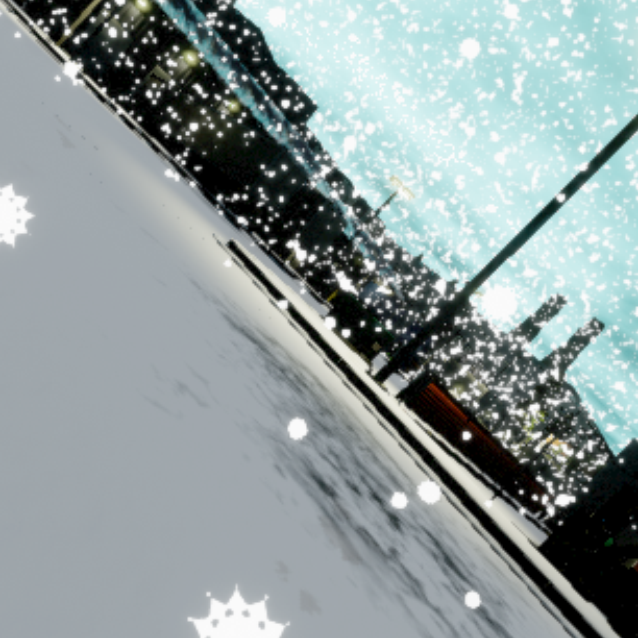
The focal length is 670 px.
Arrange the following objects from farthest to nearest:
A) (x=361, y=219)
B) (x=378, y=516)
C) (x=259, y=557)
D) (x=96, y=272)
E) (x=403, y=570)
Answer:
(x=361, y=219) > (x=378, y=516) > (x=403, y=570) > (x=96, y=272) > (x=259, y=557)

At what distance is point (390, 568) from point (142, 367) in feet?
6.98

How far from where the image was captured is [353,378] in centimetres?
1259

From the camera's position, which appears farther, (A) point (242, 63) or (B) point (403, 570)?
(A) point (242, 63)

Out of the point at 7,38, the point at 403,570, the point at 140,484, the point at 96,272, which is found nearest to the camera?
the point at 140,484

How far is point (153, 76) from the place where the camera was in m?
42.3

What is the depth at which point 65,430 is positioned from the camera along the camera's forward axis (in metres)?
2.28

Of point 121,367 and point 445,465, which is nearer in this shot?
point 121,367

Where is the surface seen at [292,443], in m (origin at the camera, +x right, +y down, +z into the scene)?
(-0.22, 0.90, 4.98)

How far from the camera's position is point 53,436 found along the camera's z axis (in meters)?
2.18

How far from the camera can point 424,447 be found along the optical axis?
37.4 ft

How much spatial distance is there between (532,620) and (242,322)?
4.49 metres

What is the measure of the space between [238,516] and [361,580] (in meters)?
1.07

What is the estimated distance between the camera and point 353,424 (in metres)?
8.76

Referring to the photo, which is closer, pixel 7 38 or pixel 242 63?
pixel 7 38

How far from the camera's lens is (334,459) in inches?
229

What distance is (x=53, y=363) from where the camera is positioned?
2.61 m

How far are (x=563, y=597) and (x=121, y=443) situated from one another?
8728 millimetres

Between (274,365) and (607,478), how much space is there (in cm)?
2459

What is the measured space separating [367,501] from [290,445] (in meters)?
1.02

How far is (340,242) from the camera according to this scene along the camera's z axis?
7146cm

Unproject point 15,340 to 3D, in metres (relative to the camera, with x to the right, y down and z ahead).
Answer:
(-1.20, 0.08, 2.51)

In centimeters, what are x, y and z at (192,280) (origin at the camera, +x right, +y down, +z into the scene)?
(-149, -46, 752)
